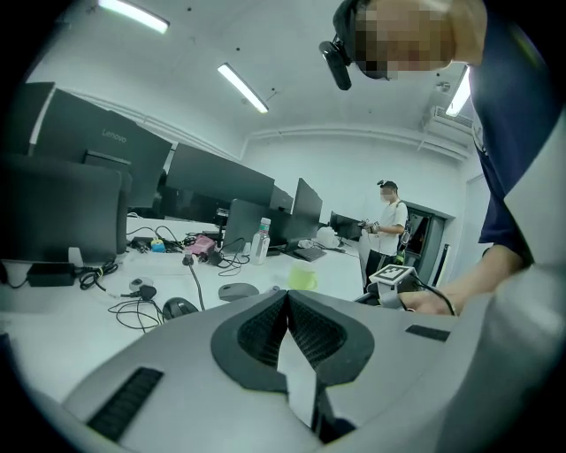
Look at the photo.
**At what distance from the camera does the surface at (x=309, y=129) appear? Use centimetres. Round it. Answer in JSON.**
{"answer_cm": 236}

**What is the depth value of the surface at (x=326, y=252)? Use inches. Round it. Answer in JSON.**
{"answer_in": 47}

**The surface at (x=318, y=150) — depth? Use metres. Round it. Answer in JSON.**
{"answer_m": 2.54}

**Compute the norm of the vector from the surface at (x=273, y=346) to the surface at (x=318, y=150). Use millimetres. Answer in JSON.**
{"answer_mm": 3060}

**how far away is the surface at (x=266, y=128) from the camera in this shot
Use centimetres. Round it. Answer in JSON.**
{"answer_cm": 286}

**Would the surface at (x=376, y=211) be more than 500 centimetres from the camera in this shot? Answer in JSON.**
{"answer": false}

